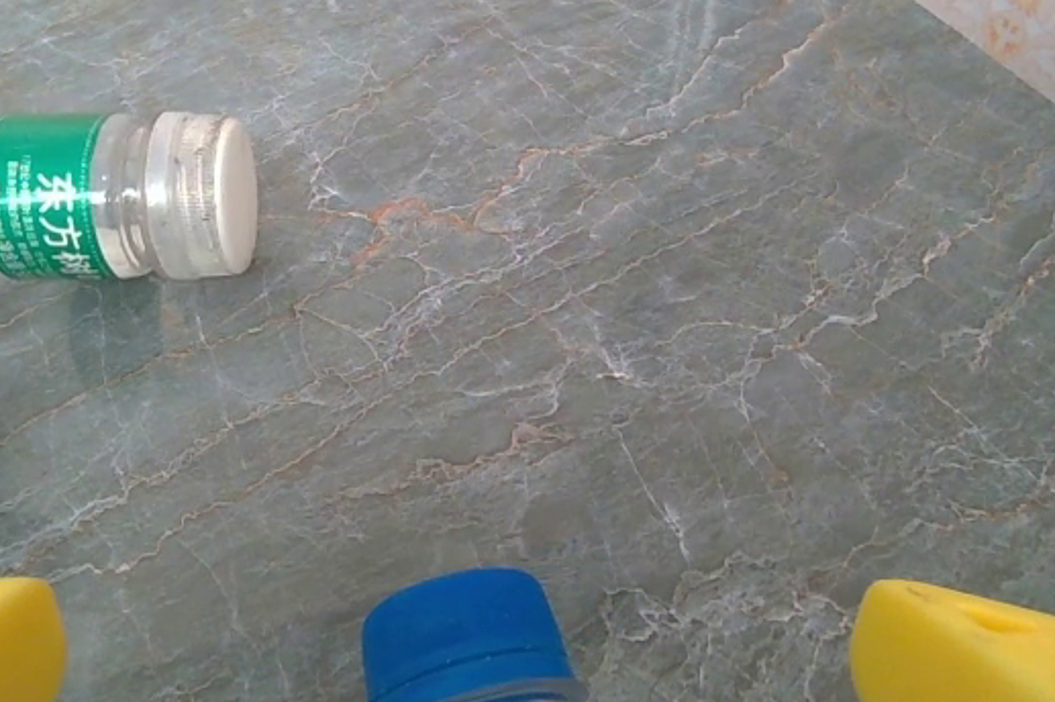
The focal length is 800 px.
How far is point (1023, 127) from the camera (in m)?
0.237
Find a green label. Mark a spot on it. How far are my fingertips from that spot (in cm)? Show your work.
Where the fingertips would meet: pixel (458, 617), depth ≈ 9.3 cm
Green label: pixel (31, 170), depth ≈ 18.0 cm
Forward = object depth − fingertip depth = 18.0 − 9.3 = 8.7 cm
Right of the fingertips ≈ -9.6 cm
Down from the fingertips ≈ -6.9 cm
Distance = √(forward² + right² + down²) = √(8.7² + (-9.6)² + (-6.9)²) = 14.7 cm
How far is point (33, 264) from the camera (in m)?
0.188
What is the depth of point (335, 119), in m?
0.259
